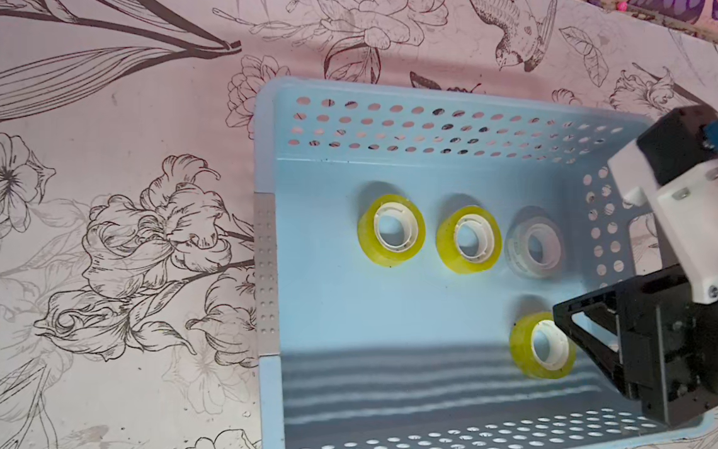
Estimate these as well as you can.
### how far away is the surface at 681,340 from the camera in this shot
8.3 inches

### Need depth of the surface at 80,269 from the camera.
10.5 inches

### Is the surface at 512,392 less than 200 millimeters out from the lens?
No

